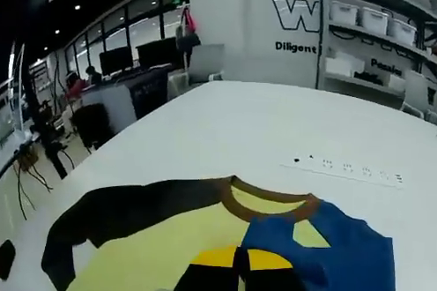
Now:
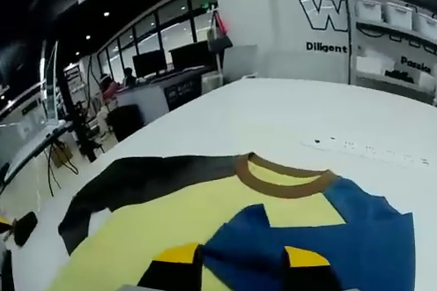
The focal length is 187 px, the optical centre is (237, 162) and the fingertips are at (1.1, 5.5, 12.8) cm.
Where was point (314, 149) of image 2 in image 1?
[294, 169]
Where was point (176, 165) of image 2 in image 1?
[157, 192]
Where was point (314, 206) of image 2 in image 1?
[300, 233]
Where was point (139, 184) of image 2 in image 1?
[121, 216]
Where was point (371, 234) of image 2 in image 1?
[355, 258]
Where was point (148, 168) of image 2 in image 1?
[128, 198]
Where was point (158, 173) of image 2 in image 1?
[139, 202]
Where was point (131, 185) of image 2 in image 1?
[113, 217]
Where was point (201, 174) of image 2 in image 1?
[184, 202]
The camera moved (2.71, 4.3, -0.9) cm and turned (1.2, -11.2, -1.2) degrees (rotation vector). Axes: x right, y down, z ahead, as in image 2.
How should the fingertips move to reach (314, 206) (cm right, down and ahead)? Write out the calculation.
Same point in image 1: (300, 233)
Lens distortion: too large to triangulate
Depth ~ 19.2 cm
Right of the camera ~ 8.5 cm
Down from the camera ~ 4.9 cm
From the fingertips = (right, down, depth) - fingertips = (8.5, 4.9, 19.2) - (1.1, 5.5, 12.8) = (7.4, -0.6, 6.4) cm
Between the fingers? no
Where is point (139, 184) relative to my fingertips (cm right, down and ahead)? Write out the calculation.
Same point in image 1: (121, 216)
Lens distortion: too large to triangulate
Depth ~ 25.7 cm
Right of the camera ~ -15.0 cm
Down from the camera ~ 3.4 cm
From the fingertips = (right, down, depth) - fingertips = (-15.0, 3.4, 25.7) - (1.1, 5.5, 12.8) = (-16.1, -2.1, 12.9) cm
Between the fingers? no
